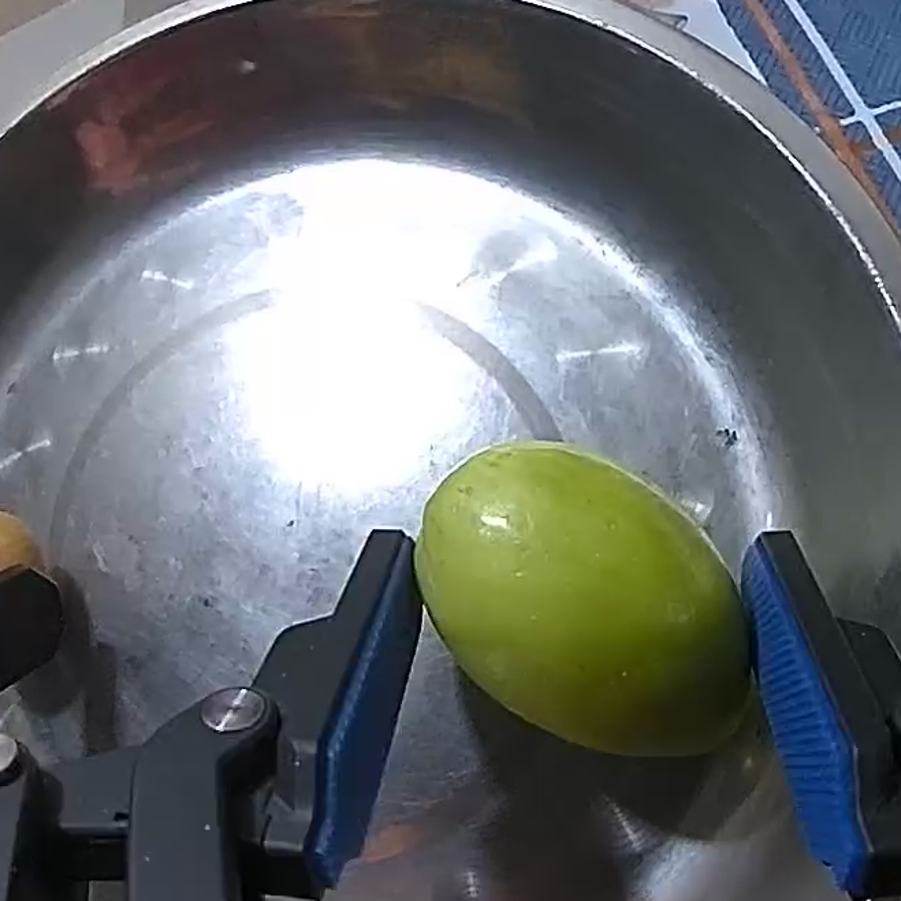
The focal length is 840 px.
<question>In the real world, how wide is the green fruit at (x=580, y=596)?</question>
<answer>49 mm</answer>
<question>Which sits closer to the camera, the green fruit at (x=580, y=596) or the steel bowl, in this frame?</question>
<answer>the green fruit</answer>
